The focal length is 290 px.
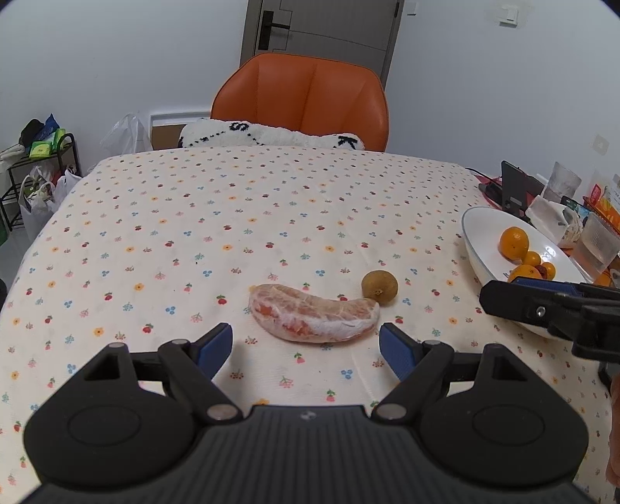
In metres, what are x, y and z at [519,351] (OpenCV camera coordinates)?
(0.183, 0.080, 0.192)

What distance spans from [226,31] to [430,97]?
110.3 cm

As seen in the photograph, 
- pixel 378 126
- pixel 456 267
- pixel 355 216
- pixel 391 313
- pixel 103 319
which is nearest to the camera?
pixel 103 319

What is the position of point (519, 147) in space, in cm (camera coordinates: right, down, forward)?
(77.3, -40.7, 78.5)

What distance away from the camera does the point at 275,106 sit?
71.3 cm

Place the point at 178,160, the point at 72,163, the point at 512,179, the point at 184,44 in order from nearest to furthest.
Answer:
the point at 178,160 < the point at 512,179 < the point at 184,44 < the point at 72,163

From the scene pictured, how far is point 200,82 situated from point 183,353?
63.75 inches

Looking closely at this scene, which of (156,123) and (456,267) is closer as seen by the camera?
(456,267)

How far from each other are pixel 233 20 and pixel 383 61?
91.5 centimetres

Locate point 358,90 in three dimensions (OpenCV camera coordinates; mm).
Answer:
(132, -441, 657)

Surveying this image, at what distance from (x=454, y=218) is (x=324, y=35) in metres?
1.483

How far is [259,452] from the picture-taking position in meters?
0.047

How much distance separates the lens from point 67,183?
925 mm

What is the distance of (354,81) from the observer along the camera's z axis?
657 millimetres

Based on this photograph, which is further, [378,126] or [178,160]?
[378,126]

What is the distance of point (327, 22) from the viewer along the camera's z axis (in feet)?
3.899

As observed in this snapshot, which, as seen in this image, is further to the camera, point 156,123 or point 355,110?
point 156,123

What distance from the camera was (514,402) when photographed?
5.2cm

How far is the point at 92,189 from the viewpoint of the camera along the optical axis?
0.279 metres

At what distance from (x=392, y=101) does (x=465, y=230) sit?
1.568 m

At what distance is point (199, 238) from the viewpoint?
0.241m

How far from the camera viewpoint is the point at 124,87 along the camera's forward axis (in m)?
1.111

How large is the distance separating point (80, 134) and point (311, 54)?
1411mm
